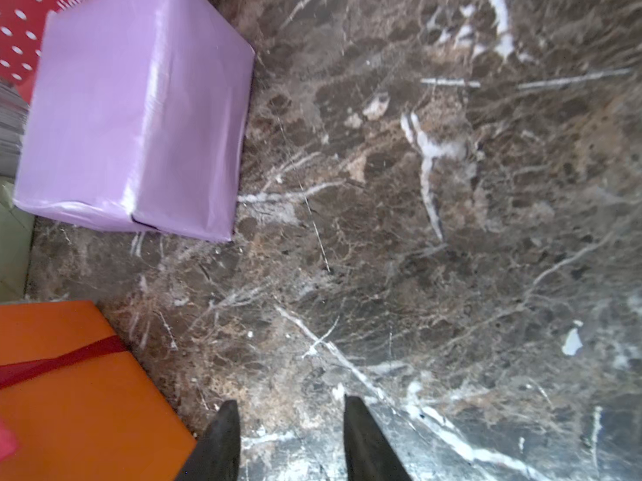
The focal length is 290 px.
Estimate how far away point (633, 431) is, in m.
0.119
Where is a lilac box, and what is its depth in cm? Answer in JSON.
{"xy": [133, 116], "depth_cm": 15.4}
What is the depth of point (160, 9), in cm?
15.3
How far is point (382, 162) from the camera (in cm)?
17.3
